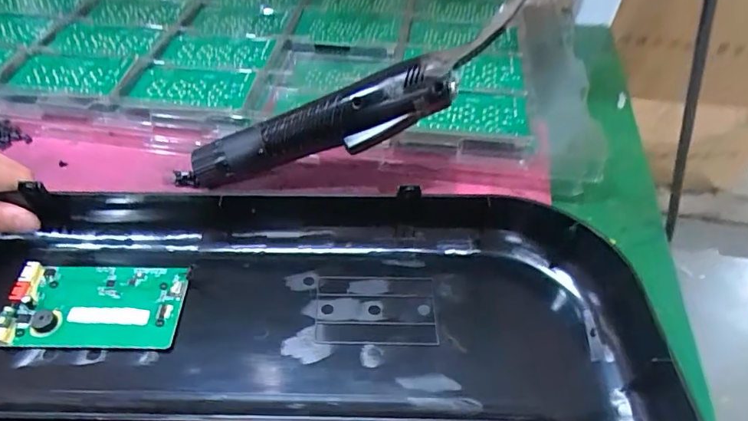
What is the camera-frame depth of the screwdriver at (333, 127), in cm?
35.5
